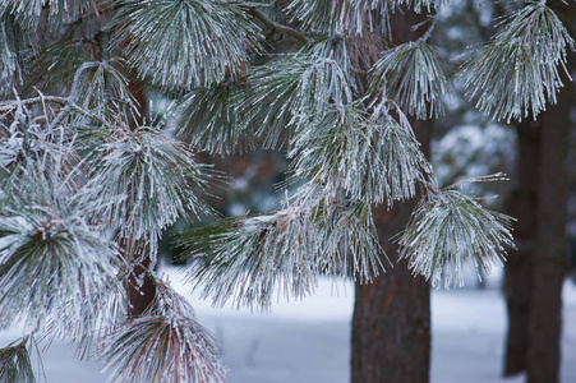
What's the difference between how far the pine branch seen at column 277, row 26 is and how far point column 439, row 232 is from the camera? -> 27 cm
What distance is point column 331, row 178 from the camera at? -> 144 cm
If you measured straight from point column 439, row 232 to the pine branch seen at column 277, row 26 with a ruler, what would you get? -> 54 cm
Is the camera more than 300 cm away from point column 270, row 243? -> no
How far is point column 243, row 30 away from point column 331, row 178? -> 33 cm
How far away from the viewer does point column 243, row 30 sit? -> 158 cm
